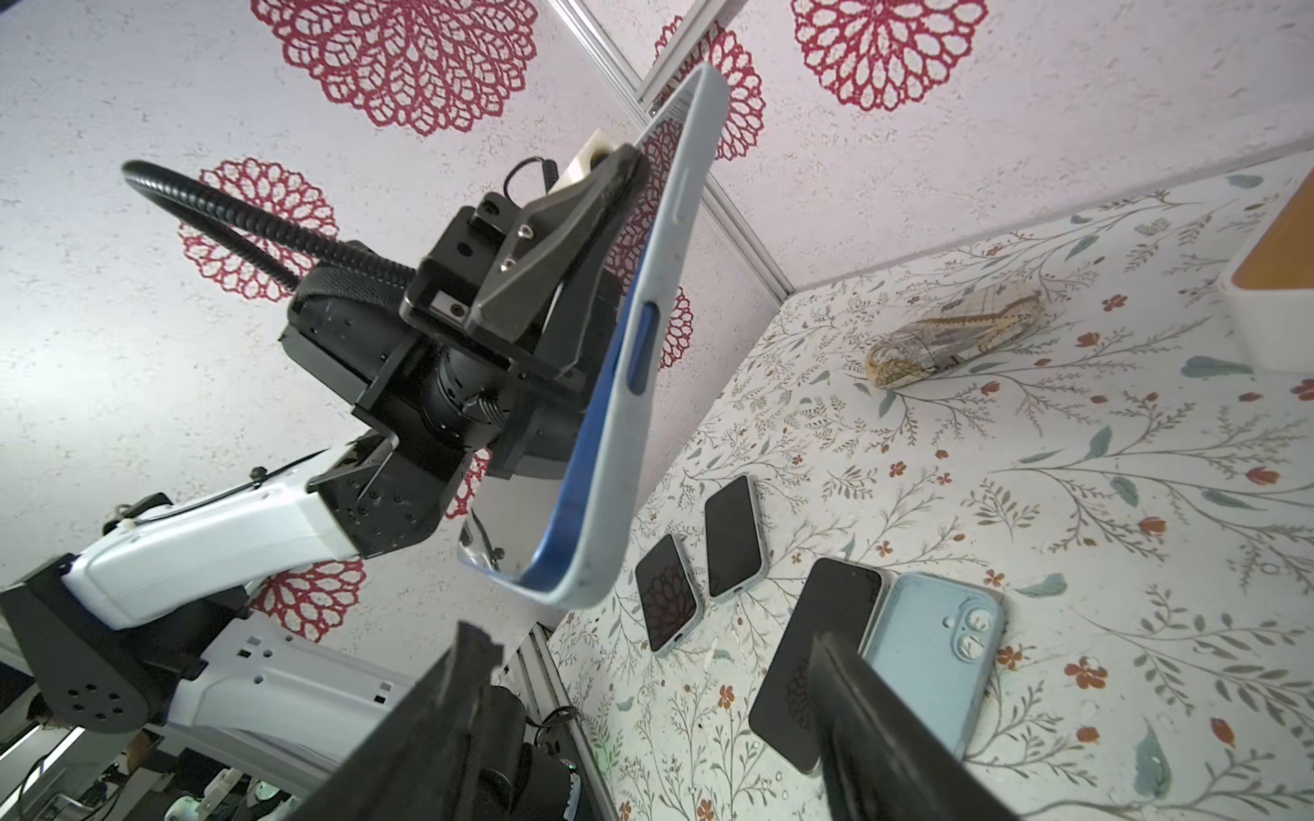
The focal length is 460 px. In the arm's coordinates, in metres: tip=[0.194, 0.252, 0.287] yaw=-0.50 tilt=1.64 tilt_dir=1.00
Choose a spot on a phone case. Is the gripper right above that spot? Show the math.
Phone case: pixel (683, 178)
Spot straight below the gripper: (648, 660)
Gap right in the picture ≈ 0.068 m
Gap up in the picture ≈ 0.059 m
Picture right, in the arm's axes = (cos(yaw), sin(yaw)) = (cos(-0.50), sin(-0.50)) = (0.878, -0.479)
Picture up, in the arm's axes = (-sin(yaw), cos(yaw)) = (0.479, 0.878)
Move = gap right × picture right + gap up × picture up = 0.068 × (0.878, -0.479) + 0.059 × (0.479, 0.878) = (0.088, 0.019) m
New position = tip + move = (0.194, 0.252) + (0.088, 0.019) = (0.282, 0.271) m
Distance to move = √(0.088² + 0.019²) = 0.090 m
Lined up (within 0.02 m)? 0.090 ≥ 0.02, so no
